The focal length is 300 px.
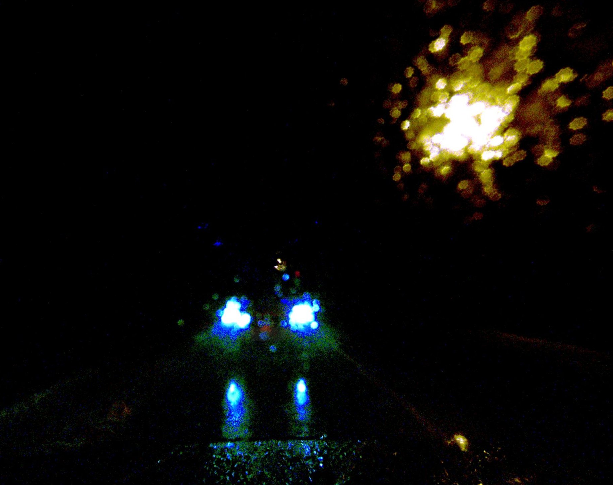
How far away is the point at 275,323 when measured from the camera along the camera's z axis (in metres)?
5.90

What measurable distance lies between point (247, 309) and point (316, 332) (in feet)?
12.5

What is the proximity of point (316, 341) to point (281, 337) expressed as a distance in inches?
102

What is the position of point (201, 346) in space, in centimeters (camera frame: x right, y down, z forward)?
(-274, 270, 749)

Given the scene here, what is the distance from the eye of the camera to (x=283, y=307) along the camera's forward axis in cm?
677

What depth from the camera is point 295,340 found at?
5925 mm

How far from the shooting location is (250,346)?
5.87 m

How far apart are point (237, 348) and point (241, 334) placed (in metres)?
0.38

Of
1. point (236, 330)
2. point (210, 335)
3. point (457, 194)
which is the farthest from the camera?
point (457, 194)

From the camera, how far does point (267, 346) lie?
227 inches

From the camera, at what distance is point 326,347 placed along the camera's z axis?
288 inches

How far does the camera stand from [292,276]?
77161 millimetres

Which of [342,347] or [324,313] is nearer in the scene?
[342,347]

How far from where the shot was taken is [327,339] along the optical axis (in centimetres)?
840

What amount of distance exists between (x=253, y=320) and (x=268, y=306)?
0.77 meters

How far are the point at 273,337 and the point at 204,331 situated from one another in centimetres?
495

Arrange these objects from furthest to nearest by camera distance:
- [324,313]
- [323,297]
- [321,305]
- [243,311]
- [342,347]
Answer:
[323,297] > [321,305] > [324,313] > [342,347] > [243,311]

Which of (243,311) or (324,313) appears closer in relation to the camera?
(243,311)

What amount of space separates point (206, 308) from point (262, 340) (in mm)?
12827

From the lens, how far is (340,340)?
8365 mm

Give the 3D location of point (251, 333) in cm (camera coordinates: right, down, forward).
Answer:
(-108, 181, 584)

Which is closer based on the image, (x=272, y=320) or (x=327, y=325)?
(x=272, y=320)

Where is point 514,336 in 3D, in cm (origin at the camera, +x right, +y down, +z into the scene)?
(568, 260, 891)
